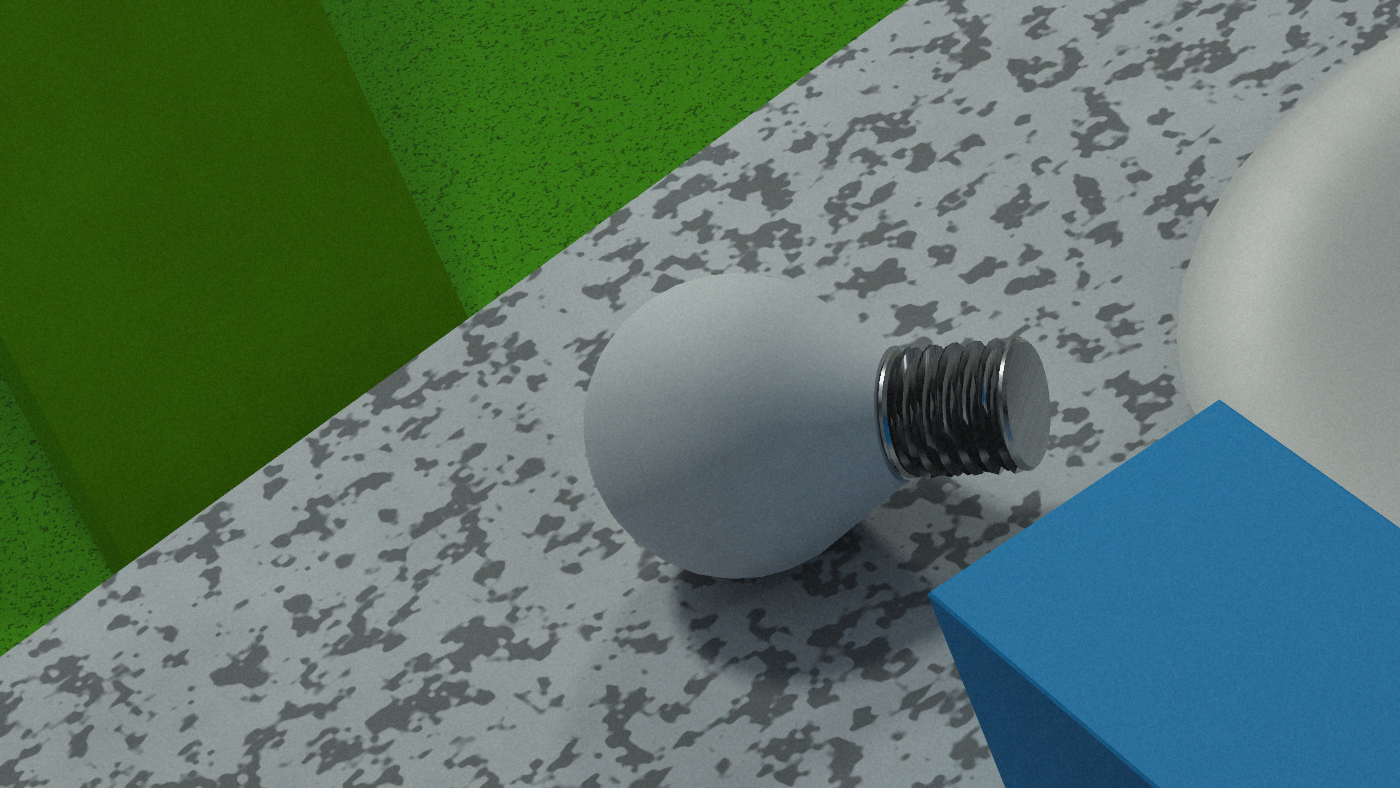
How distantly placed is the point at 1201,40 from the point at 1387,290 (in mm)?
117

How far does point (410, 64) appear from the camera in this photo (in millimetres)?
2415

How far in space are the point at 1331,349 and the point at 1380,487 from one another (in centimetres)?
4.6

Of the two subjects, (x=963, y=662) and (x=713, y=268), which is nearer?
(x=963, y=662)

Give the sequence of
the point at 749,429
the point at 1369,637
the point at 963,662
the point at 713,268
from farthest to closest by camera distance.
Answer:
the point at 713,268 > the point at 749,429 > the point at 963,662 > the point at 1369,637

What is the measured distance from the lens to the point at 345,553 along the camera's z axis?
0.883m

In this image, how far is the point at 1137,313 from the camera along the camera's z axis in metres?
0.857

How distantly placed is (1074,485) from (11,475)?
4.828ft

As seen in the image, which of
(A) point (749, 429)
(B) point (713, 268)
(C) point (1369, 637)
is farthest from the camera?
(B) point (713, 268)

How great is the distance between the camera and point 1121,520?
2.342ft

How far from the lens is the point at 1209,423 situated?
72.6cm

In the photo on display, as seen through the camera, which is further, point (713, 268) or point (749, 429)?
point (713, 268)

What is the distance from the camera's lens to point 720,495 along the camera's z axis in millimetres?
796

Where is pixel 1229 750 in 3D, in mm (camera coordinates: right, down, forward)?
(82, 55, 663)

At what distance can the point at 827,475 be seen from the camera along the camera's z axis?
798 mm

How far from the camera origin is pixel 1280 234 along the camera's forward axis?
2.746ft

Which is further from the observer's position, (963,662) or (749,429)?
(749,429)

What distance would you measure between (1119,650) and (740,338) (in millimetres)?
135

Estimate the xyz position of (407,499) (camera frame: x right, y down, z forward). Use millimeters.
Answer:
(-61, 22, 890)

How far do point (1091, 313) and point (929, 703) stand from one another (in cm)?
11.1

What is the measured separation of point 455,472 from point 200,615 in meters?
0.061

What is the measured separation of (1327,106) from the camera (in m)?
0.860

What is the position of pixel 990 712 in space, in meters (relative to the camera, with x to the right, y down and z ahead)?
(0.049, 0.054, 0.724)
